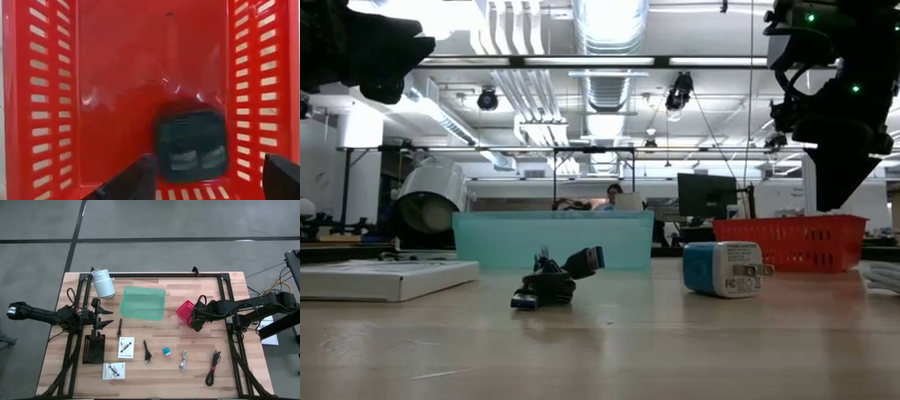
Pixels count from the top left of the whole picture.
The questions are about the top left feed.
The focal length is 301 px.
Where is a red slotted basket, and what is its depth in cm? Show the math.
Position in the image: (41, 92)
Opposite edges: (3, 104), (299, 104)
Size in pixels = 299 - 3 = 296 px
Real size ≈ 12.5 cm
Distance = focal length × real size / size in pixels = 301 × 12.5 / 296 = 12.7 cm
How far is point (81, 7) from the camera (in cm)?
16.7
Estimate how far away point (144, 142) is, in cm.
17.4
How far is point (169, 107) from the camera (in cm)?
17.5
